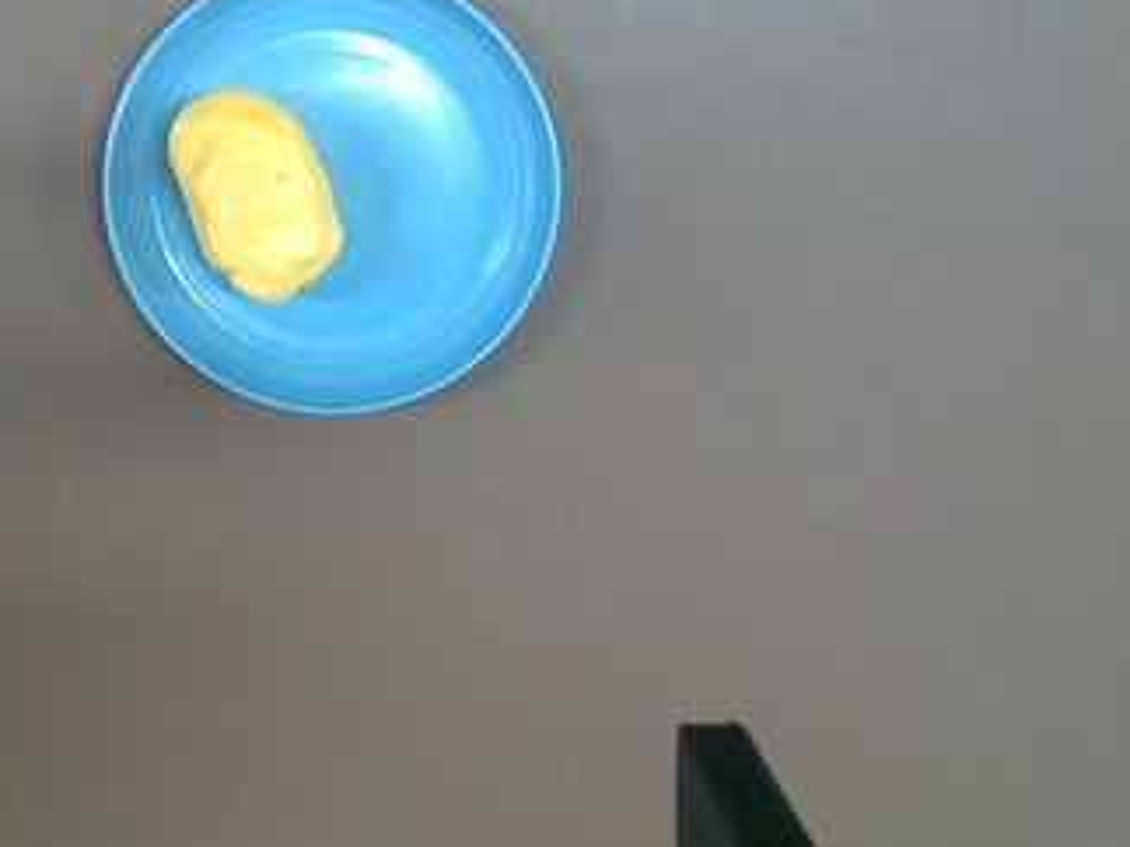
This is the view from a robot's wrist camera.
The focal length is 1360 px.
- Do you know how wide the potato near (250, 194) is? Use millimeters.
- ~59 mm
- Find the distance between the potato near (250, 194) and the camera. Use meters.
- ~0.552 m
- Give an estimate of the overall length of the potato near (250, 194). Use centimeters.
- ~8.8 cm
